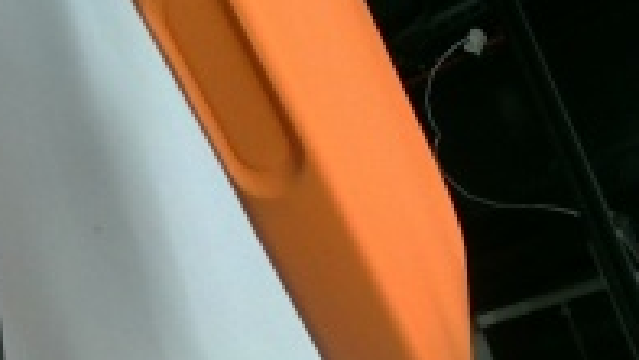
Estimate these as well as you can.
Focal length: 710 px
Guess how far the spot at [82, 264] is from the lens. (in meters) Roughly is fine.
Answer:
~0.2 meters
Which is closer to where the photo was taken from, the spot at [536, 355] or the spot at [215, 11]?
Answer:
the spot at [215, 11]
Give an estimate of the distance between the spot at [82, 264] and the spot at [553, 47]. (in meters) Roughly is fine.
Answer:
~1.5 meters
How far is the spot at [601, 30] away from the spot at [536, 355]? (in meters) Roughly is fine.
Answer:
~0.7 meters
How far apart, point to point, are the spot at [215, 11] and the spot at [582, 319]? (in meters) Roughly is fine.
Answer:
~1.6 meters
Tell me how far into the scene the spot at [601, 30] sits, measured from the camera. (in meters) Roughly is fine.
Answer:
~1.5 meters
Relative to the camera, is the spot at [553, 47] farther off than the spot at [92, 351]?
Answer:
yes
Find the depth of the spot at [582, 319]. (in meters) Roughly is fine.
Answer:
~1.6 meters
